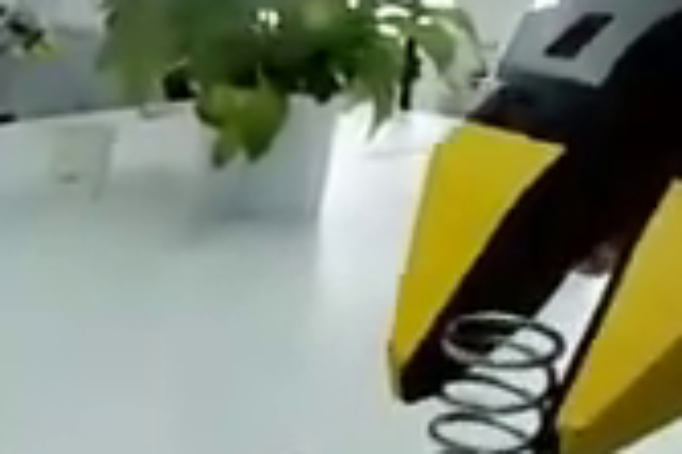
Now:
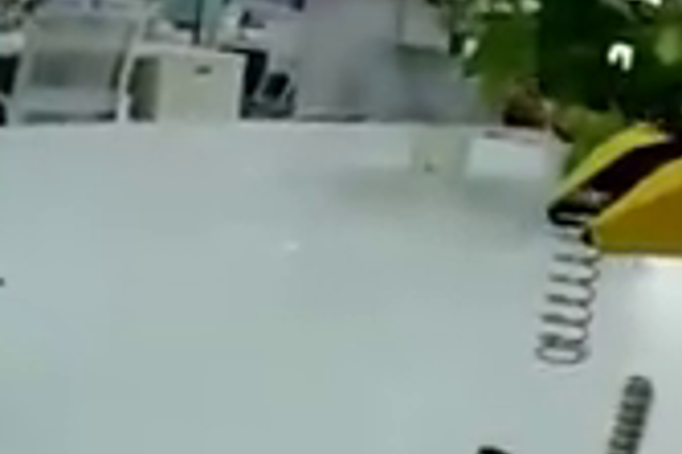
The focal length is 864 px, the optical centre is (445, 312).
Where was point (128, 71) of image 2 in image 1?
out of view
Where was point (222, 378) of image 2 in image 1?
out of view
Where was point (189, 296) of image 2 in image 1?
out of view
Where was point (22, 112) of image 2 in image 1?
out of view
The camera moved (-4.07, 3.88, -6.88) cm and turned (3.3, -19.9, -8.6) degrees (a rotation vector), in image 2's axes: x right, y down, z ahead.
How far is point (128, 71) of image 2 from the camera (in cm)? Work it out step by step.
Same point in image 1: out of view, so can't triangulate
Depth by eye ≈ 292.8 cm
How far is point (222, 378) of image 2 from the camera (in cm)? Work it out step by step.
Same point in image 1: out of view, so can't triangulate
Depth by eye ≈ 42.5 cm
